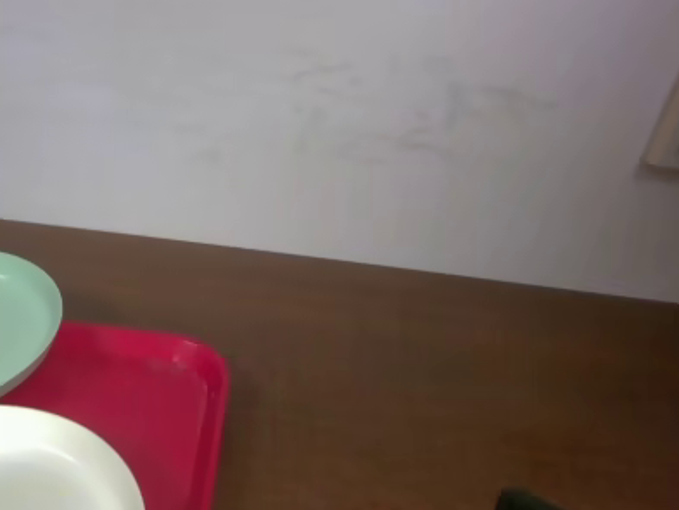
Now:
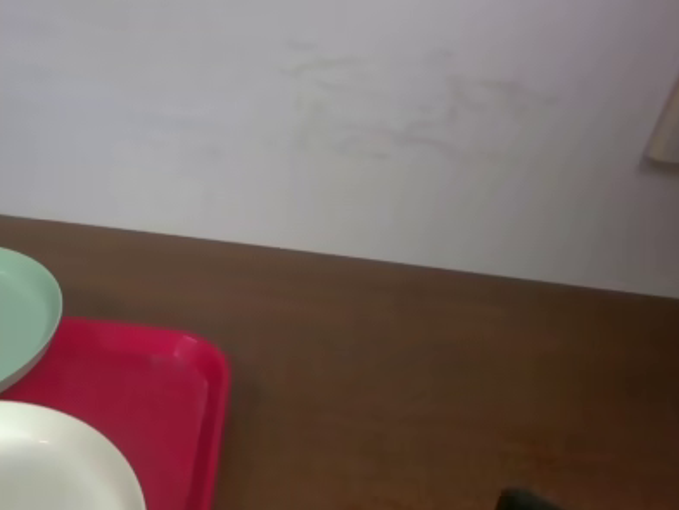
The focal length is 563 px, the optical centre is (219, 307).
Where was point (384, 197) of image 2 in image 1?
[383, 202]
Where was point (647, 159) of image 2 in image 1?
[644, 165]
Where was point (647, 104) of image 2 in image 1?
[644, 110]
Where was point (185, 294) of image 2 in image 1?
[185, 299]
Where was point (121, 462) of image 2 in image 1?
[121, 466]
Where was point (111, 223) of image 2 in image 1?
[111, 228]
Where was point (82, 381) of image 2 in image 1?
[81, 385]
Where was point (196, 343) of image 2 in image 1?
[195, 347]
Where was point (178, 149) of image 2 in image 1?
[178, 154]
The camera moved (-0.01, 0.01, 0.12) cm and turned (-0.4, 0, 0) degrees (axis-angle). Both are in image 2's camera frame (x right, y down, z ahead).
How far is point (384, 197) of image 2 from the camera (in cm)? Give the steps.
In image 1: (383, 202)
Lens distortion: small
Corrected for the turn = (383, 202) rotated by (0.4, 0, 0) degrees = (383, 198)
Parallax in x = 383 - 384 = -1 px, too small to triangulate
Estimated depth ≈ 58.2 cm
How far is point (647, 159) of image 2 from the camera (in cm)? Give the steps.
In image 1: (644, 165)
Lens distortion: small
Corrected for the turn = (644, 165) rotated by (0.4, 0, 0) degrees = (645, 161)
Parallax in x = 645 - 647 = -2 px, too small to triangulate
Estimated depth ≈ 53.4 cm
